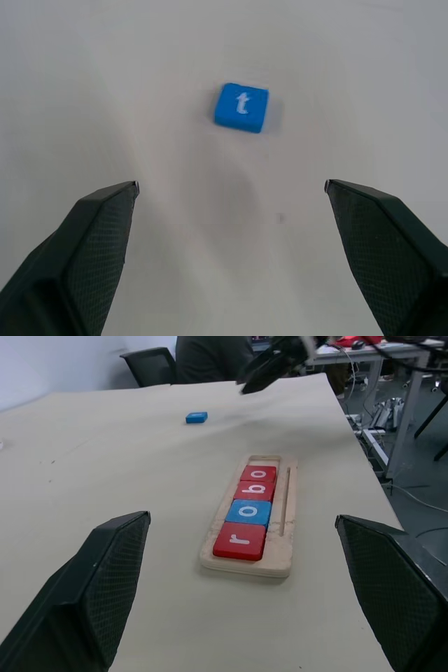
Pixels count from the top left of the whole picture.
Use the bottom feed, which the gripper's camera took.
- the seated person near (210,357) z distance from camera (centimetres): 98.2
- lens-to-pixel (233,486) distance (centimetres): 24.5
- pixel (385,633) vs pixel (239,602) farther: pixel (239,602)
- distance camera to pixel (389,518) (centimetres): 20.0
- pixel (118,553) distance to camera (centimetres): 7.2
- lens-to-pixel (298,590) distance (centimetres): 15.8
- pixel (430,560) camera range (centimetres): 6.5
